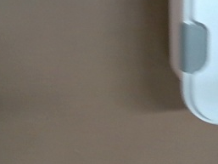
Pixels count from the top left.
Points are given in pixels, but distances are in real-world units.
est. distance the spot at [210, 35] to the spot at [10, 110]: 35.6 centimetres
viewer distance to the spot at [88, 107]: 59.7 centimetres
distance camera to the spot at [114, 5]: 54.5 centimetres
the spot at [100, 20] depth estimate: 55.0 centimetres
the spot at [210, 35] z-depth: 42.6 centimetres
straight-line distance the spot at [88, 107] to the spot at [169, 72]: 15.9 centimetres
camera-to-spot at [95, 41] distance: 56.0 centimetres
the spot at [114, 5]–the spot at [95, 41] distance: 6.8 centimetres
